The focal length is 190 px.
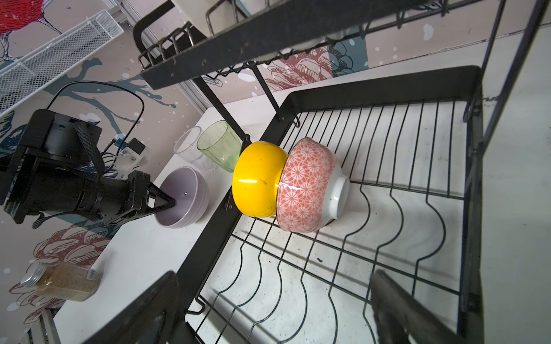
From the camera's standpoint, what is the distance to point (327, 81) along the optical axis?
492 mm

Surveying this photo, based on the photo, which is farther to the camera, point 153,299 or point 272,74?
point 272,74

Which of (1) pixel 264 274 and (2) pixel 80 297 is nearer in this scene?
(1) pixel 264 274

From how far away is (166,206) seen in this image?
39.7 centimetres

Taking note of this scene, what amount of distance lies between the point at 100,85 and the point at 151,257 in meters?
0.505

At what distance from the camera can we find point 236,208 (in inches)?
12.64

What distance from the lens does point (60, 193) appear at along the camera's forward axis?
26.4cm

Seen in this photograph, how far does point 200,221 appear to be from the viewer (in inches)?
16.22

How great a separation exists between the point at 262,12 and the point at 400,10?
5.7cm

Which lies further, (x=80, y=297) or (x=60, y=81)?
(x=60, y=81)

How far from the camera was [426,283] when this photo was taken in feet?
0.610

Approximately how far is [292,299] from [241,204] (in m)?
0.129

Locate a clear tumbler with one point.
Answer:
[188, 142]

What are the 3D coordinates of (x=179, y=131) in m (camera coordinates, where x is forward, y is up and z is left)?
(0.767, 0.140, 0.377)

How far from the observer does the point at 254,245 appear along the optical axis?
0.984 feet

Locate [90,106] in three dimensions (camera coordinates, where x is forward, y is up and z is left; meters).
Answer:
(0.556, 0.168, 0.531)

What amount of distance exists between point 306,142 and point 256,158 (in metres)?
0.071

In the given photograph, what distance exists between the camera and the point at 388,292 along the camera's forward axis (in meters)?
0.077
